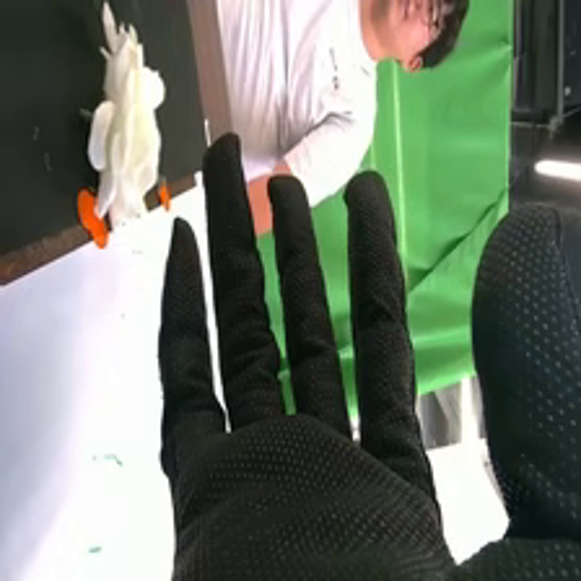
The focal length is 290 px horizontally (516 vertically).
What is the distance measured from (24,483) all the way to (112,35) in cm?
15.7

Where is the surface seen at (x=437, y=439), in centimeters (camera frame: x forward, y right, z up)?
(327.4, 161.3, -95.6)

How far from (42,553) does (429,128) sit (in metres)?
1.436

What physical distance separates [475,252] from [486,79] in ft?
1.378

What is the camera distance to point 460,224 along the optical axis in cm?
132.9

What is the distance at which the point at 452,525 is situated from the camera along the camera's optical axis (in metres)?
2.585

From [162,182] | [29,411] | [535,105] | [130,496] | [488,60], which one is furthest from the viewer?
[535,105]

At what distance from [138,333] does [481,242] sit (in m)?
1.483

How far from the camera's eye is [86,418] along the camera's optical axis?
0.499 ft

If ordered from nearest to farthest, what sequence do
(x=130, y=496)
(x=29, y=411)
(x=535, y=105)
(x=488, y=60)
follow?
(x=29, y=411), (x=130, y=496), (x=488, y=60), (x=535, y=105)

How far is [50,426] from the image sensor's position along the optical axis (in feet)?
0.435

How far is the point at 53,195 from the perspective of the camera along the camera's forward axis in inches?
5.70

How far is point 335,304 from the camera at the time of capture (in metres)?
1.419

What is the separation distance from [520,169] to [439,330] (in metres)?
1.393

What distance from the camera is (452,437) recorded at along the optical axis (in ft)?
10.632

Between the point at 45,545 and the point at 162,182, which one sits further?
the point at 162,182

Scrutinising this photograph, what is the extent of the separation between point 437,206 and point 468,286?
26.8cm

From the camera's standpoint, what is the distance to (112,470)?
0.166 metres

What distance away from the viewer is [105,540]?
0.156 meters

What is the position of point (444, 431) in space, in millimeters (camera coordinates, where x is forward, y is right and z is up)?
(3252, 1690, -901)

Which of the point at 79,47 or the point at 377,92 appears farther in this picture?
the point at 377,92

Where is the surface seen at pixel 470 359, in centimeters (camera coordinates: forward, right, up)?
(143.5, 87.4, -19.6)

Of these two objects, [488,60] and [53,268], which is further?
[488,60]
